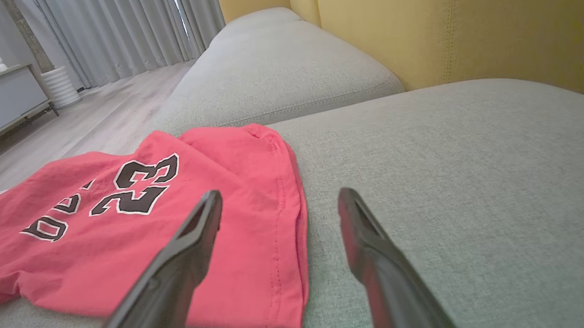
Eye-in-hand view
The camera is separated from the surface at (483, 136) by twenty-six centimetres.
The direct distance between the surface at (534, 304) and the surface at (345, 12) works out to ninety-nine centimetres.
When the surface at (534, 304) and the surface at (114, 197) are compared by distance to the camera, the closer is the surface at (534, 304).
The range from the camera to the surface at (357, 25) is eighty-five centimetres.
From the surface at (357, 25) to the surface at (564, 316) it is eighty-six centimetres.
